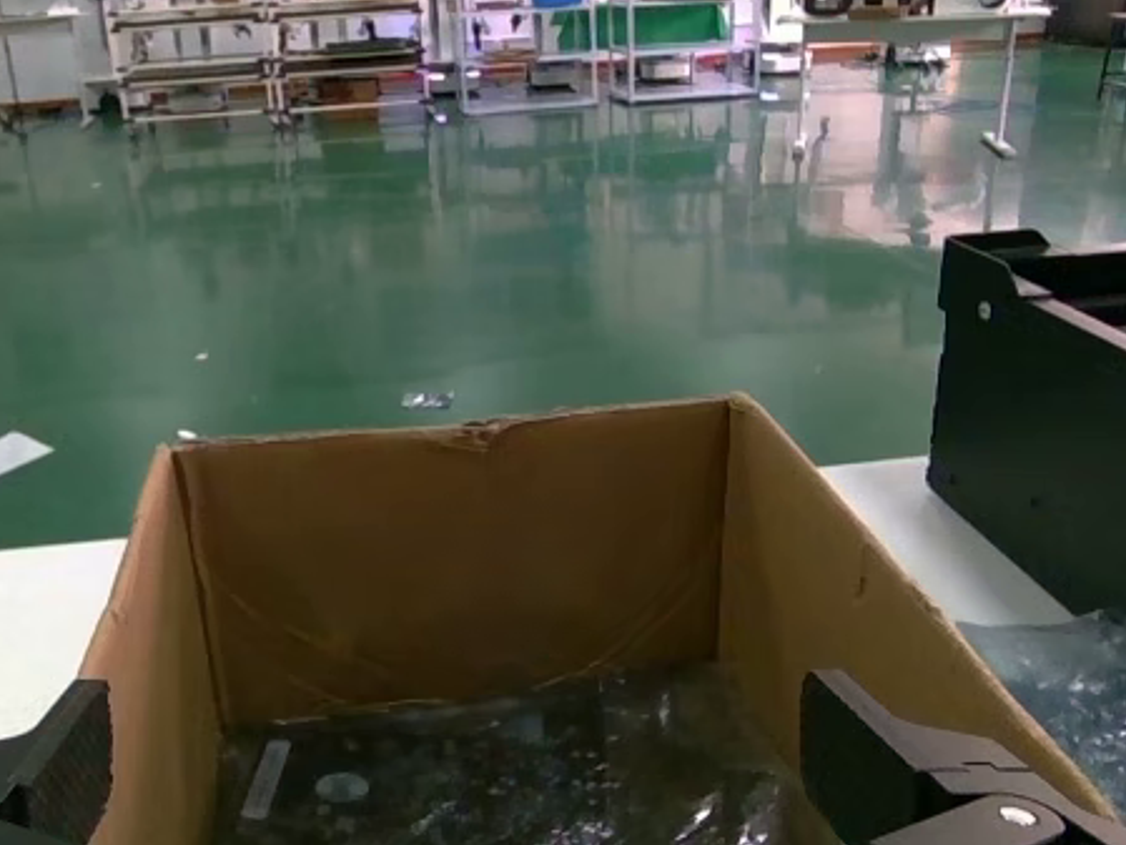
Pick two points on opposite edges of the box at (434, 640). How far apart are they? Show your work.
Real span ≈ 24.2 cm
Edge pixels: (82, 668), (930, 602)
Span in pixels = √((930 − 82)² + (668 − 602)²) = 851 px
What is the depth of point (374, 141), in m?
5.803
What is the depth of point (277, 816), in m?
0.392
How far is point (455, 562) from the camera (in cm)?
42.3
